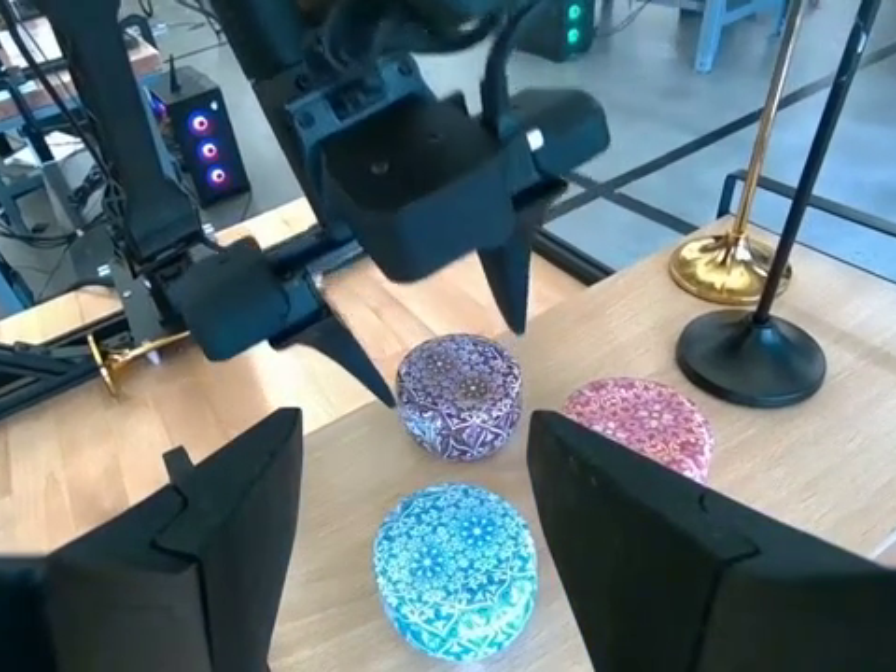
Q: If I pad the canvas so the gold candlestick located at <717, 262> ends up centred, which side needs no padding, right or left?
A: Left
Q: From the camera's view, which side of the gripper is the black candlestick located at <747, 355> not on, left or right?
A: Left
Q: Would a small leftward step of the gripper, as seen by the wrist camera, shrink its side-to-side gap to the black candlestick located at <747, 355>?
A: No
